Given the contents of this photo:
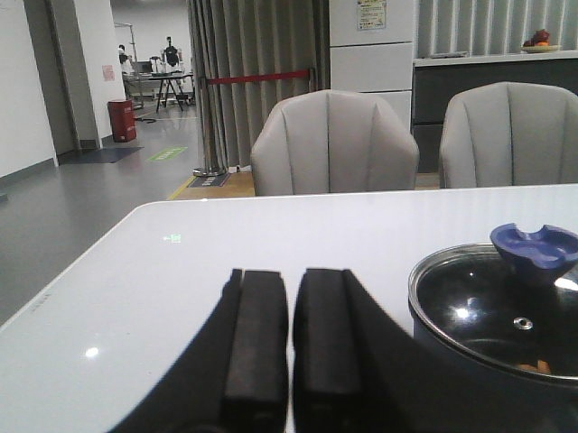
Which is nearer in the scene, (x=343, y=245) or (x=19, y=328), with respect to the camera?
(x=19, y=328)

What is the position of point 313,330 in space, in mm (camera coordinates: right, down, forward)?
(5, 27, 89)

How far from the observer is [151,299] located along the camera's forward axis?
53.2 centimetres

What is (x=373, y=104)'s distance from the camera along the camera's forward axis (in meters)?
1.321

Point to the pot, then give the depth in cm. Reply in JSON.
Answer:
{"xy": [470, 388], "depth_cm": 6.8}

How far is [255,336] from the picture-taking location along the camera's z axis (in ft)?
0.280

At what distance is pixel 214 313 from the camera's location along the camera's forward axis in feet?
0.298

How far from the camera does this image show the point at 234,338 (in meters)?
0.084

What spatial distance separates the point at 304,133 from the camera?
1.328 meters

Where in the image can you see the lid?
(488,307)

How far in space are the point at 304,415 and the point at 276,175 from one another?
3.962 feet

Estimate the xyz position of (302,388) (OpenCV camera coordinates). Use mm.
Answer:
(2, 34, 78)

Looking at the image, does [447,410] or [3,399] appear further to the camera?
[3,399]

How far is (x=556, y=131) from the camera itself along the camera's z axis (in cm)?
124.0

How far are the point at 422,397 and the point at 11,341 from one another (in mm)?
513

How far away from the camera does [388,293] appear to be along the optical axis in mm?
517

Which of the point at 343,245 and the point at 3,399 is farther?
the point at 343,245

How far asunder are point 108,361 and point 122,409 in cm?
7.1

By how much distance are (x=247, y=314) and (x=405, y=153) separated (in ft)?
3.908
